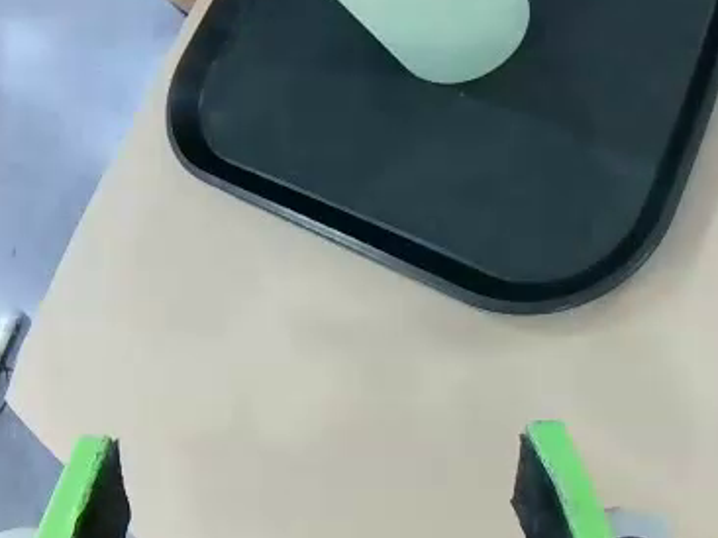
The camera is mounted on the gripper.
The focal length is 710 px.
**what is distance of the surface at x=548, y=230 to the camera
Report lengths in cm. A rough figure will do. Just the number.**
27

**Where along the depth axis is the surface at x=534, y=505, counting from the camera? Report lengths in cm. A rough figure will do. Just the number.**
12

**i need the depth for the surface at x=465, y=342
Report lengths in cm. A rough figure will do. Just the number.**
28

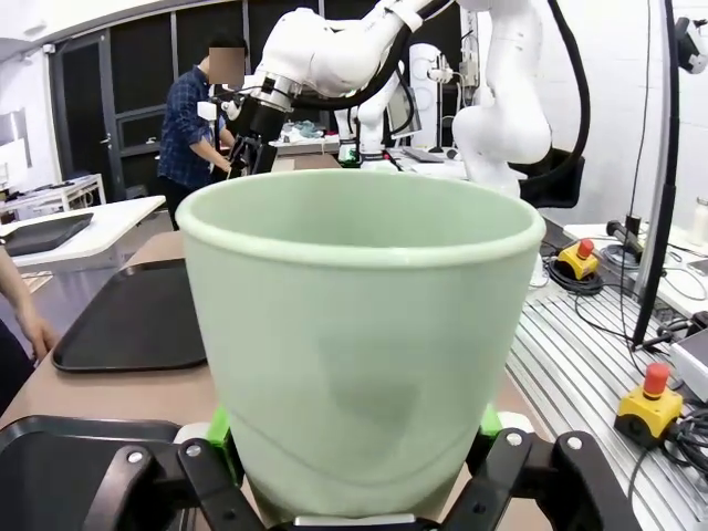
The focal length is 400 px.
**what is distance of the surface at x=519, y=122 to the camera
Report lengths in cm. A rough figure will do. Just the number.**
66

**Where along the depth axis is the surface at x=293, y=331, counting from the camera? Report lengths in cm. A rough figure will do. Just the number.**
6

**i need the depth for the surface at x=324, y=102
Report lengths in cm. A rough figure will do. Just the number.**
60

